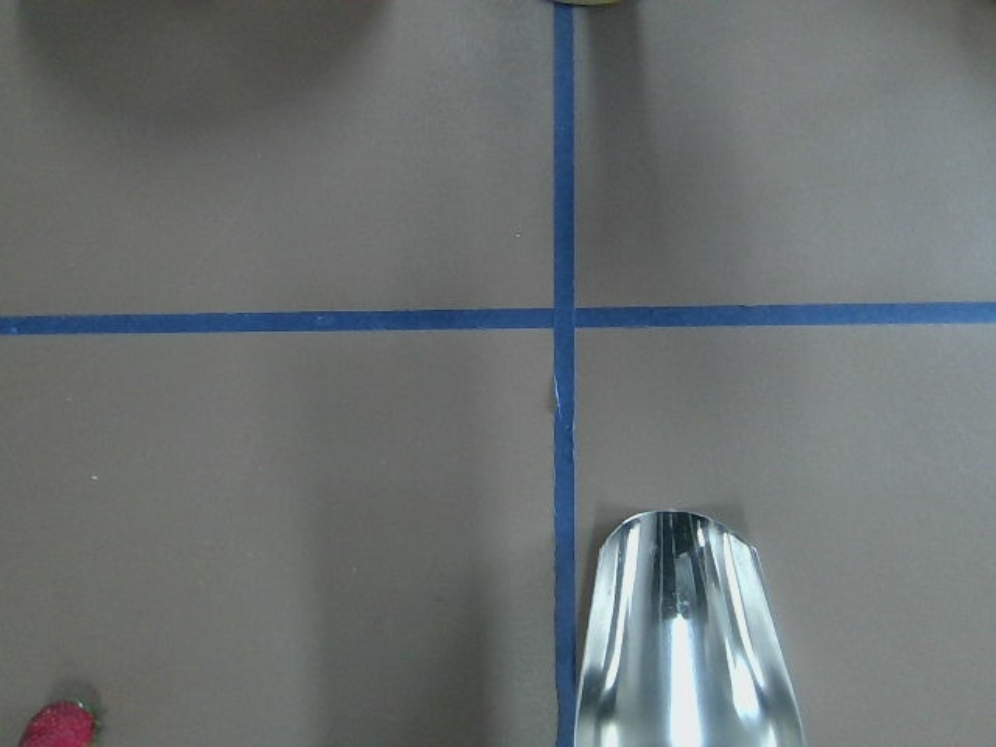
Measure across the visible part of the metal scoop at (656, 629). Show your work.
Real span ≈ 8.3 cm
Edge pixels: (589, 629), (774, 629)
Apparent span = 774 − 589 = 185 px
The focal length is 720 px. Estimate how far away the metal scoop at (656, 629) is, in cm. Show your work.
Distance = focal length × real span / apparent span = 720 × 8.3 / 185 = 32.3 cm
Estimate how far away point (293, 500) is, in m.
0.363
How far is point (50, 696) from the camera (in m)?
0.369
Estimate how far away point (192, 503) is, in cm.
36.7
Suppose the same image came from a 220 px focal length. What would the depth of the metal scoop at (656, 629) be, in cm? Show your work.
Distance = focal length × real span / apparent span = 220 × 8.3 / 185 = 9.9 cm
